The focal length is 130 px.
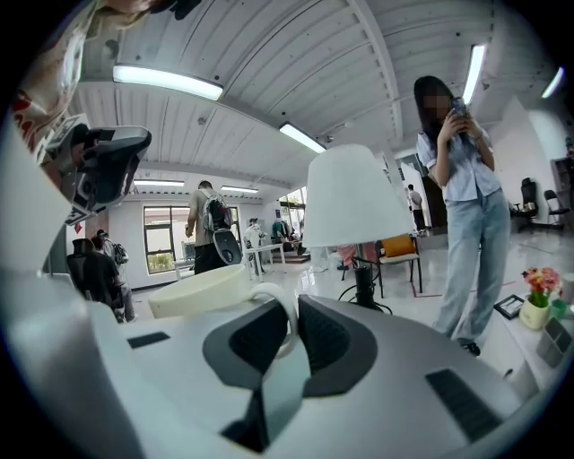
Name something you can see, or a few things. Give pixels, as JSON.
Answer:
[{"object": "cream ceramic cup", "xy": [198, 289]}]

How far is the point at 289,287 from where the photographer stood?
8.108 ft

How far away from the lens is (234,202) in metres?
5.200

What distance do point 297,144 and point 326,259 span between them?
294.5cm

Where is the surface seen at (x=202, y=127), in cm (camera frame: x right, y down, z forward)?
(-155.1, -174.6, 175.2)

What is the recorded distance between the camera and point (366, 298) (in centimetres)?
25.3

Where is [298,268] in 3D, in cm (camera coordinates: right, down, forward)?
(19.5, 117.8, 379.7)

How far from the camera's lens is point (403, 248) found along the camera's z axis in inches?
52.97

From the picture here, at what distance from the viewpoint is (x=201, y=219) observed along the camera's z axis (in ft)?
4.690

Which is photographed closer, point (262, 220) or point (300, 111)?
point (300, 111)

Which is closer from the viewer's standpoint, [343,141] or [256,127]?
[256,127]

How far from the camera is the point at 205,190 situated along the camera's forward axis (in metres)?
1.491

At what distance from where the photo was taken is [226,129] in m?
1.971

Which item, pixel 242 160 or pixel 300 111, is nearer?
pixel 300 111

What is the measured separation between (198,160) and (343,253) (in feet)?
12.015

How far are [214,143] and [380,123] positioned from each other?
3.532 m

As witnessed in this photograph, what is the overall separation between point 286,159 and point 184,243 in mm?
3050

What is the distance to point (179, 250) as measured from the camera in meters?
3.892
